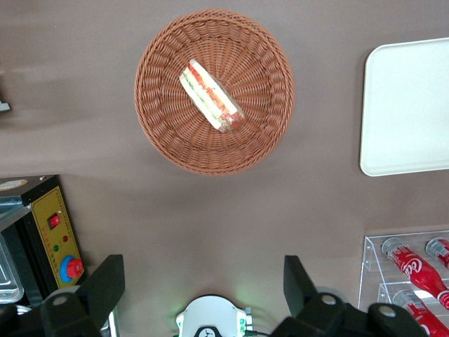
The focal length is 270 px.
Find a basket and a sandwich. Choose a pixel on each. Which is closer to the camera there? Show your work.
Basket: at (168, 133), depth ≈ 55.0 cm
Sandwich: at (210, 95), depth ≈ 45.3 cm
Compare the depths: 45.3 < 55.0
Closer to the camera: sandwich
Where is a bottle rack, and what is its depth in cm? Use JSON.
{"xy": [382, 274], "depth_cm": 68.9}
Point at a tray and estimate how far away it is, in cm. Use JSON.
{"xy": [407, 111], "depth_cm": 55.8}
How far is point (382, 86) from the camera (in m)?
0.54
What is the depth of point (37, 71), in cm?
52.8
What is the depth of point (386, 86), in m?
0.54
